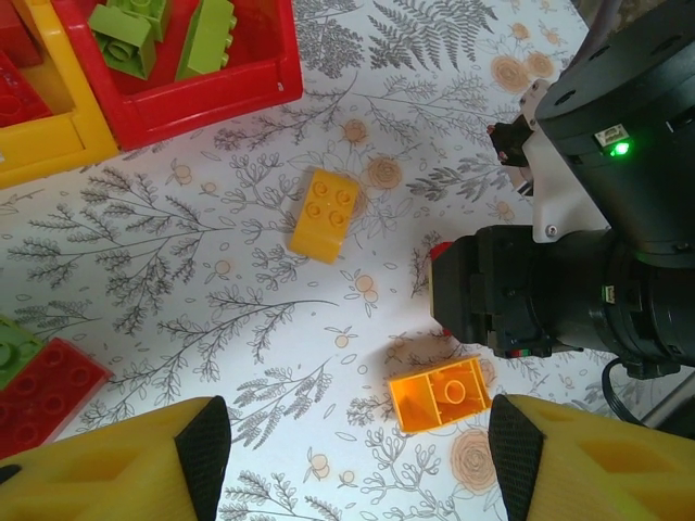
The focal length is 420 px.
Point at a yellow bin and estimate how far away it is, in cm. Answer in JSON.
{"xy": [68, 140], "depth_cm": 22.4}
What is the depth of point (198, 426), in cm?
7.8
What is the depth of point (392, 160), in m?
0.325
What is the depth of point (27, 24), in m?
0.241
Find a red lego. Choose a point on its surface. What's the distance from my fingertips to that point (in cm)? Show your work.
Where the fingertips would meet: at (359, 415), depth ≈ 9.4 cm
Red lego: at (45, 396), depth ≈ 20.6 cm
Forward = object depth − fingertip depth = 20.6 − 9.4 = 11.2 cm
Right of the fingertips ≈ -15.2 cm
Down from the fingertips ≈ 3.2 cm
Distance = √(forward² + right² + down²) = √(11.2² + (-15.2)² + 3.2²) = 19.1 cm
